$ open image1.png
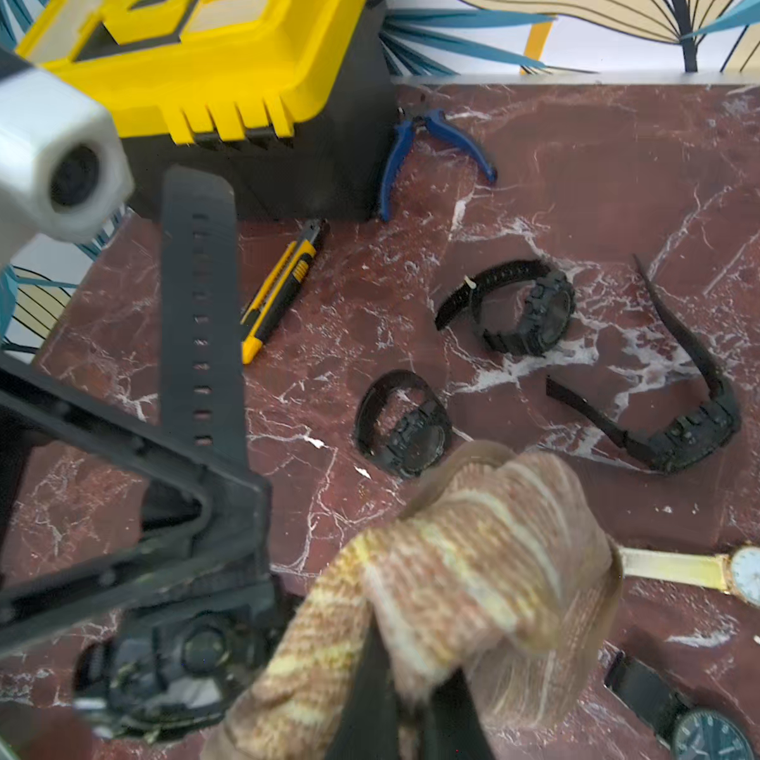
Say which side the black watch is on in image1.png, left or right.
right
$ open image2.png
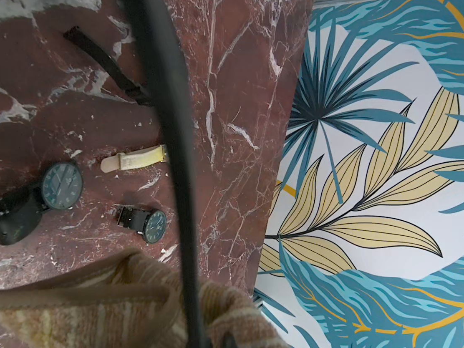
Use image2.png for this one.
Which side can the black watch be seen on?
left
